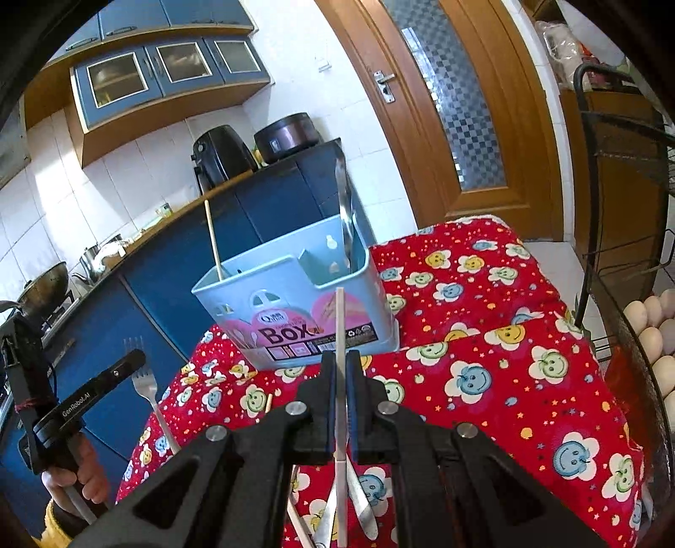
(1) How far is the surface at (470, 347) from where the picture was taken?
[A] 204 millimetres [B] 127 millimetres [C] 325 millimetres [D] 80 millimetres
Solution: A
(2) Is the surface at (415, 215) further away from the camera than the surface at (359, 300)?
[A] Yes [B] No
Solution: A
(3) Which is nearest the camera out of the surface at (447, 91) and the surface at (132, 364)?
[A] the surface at (132, 364) [B] the surface at (447, 91)
Solution: A
(4) Of the surface at (220, 233) and the surface at (452, 198), which has the smaller depth?
[A] the surface at (220, 233) [B] the surface at (452, 198)
Solution: A
